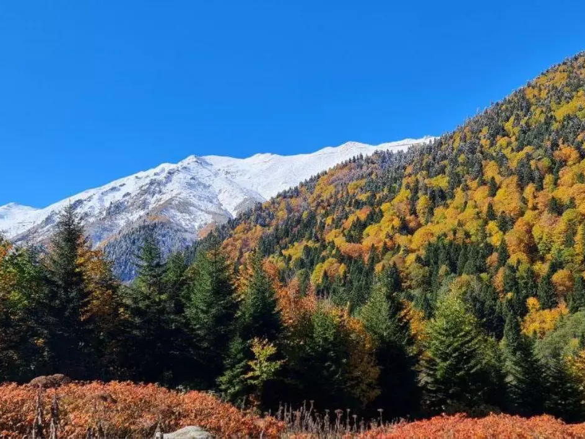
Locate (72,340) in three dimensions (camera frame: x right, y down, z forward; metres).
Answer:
(-14.57, 8.05, 28.50)

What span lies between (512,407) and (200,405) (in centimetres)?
2941

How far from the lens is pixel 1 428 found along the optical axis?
29.9ft

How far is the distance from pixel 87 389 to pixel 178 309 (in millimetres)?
21320

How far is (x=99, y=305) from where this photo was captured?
31.0 metres

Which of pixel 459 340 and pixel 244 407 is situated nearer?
pixel 244 407

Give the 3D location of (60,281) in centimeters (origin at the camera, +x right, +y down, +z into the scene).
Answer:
(-1561, 420, 2910)

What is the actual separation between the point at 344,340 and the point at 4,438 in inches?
976

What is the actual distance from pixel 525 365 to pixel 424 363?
7.72 metres

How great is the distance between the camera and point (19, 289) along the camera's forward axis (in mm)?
29211

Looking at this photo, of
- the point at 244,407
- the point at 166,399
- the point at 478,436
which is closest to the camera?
the point at 478,436

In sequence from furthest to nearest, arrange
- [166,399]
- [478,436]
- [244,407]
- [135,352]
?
[135,352]
[244,407]
[166,399]
[478,436]

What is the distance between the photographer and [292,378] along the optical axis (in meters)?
29.6

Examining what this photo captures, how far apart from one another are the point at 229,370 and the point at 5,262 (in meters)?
17.5

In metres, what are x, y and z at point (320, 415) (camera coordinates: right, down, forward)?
(1.87, 12.92, 28.12)

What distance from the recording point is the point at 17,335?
2811 cm

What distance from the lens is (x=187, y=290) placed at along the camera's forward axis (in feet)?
117

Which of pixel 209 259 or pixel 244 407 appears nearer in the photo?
pixel 244 407

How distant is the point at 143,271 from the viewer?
110 feet

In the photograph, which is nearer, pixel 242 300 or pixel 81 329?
pixel 81 329

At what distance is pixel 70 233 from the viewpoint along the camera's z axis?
101 ft

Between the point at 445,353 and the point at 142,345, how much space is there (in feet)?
74.5

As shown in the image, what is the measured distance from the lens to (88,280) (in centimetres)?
3131
